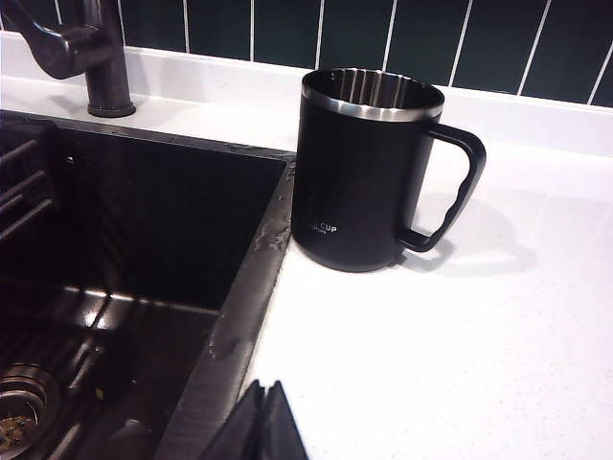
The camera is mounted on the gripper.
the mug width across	4.2 in
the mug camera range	9.6 in
